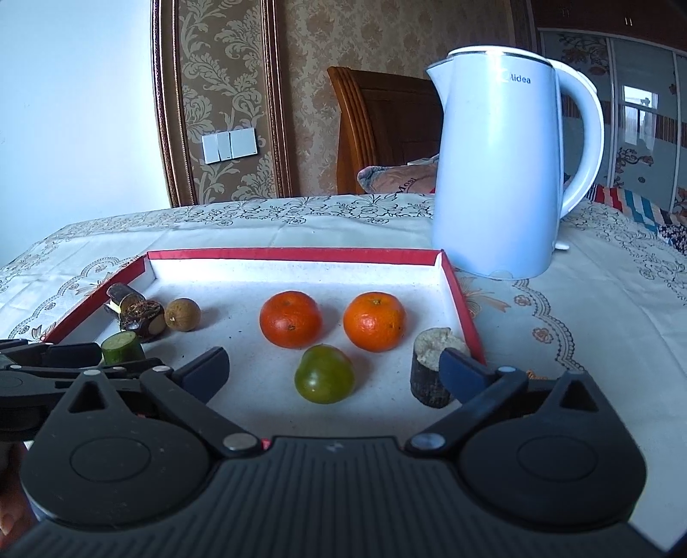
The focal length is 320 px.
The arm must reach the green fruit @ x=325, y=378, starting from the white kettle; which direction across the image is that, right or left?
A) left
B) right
A
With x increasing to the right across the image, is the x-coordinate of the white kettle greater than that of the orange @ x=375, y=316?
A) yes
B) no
A
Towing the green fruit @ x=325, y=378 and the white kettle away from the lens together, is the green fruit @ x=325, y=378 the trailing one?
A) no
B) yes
B
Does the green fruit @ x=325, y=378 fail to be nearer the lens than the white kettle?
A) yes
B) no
B
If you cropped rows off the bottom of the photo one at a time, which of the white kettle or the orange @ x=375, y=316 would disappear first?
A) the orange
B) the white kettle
A
